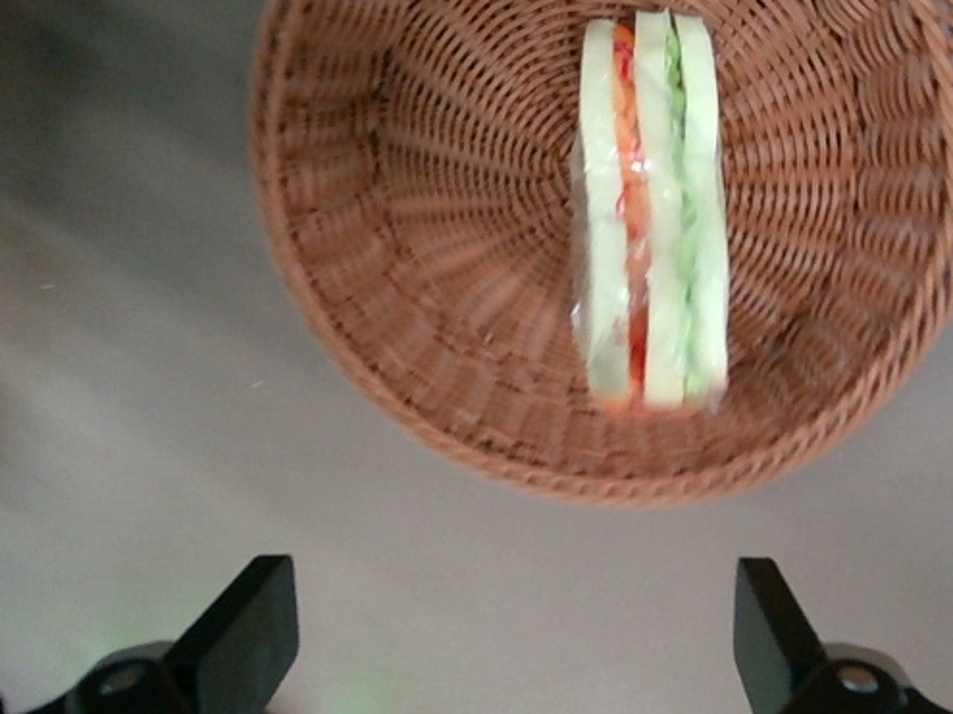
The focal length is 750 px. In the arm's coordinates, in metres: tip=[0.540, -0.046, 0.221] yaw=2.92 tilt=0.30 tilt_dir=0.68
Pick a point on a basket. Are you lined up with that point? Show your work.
Basket: pixel (399, 241)
Spot straight below the gripper: (592, 375)
Gap right in the picture ≈ -0.115 m
Gap up in the picture ≈ 0.008 m
Picture right, in the arm's axes = (cos(yaw), sin(yaw)) = (cos(2.92), sin(2.92)) = (-0.976, 0.220)
Picture up, in the arm's axes = (-sin(yaw), cos(yaw)) = (-0.220, -0.976)
Move = gap right × picture right + gap up × picture up = -0.115 × (-0.976, 0.220) + 0.008 × (-0.220, -0.976) = (0.110, -0.033) m
Target = tip + move = (0.540, -0.046) + (0.110, -0.033) = (0.650, -0.079) m
Distance to move = √(0.110² + (-0.033)²) = 0.115 m
Lined up (within 0.02 m)? 0.115 ≥ 0.02, so no
